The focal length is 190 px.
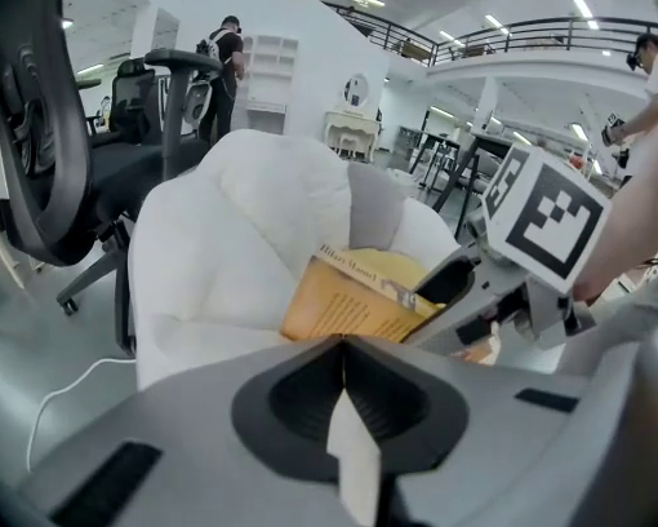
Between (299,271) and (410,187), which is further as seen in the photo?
(410,187)

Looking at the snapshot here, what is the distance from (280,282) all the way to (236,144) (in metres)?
0.304

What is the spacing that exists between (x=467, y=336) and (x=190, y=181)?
0.421m

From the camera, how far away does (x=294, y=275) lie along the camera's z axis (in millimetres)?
458

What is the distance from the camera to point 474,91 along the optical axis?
2.933 m

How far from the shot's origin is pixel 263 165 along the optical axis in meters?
0.383

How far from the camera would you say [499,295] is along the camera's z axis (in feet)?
0.413

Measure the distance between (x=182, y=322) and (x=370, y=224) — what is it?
548mm

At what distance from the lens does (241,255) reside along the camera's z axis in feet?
0.959

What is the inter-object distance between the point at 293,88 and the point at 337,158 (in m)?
3.290

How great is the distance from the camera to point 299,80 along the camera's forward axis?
2442 millimetres

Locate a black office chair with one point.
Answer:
(38, 103)

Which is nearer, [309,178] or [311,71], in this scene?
[309,178]

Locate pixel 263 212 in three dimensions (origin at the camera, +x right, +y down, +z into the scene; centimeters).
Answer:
(-13.4, -10.2, 37.9)

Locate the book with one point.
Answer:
(347, 299)

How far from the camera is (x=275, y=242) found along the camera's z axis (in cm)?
40.2

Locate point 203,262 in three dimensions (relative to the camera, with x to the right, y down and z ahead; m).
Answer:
(-0.163, 0.002, 0.232)

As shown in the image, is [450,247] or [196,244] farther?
[450,247]

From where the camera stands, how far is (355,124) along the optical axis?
9.230ft
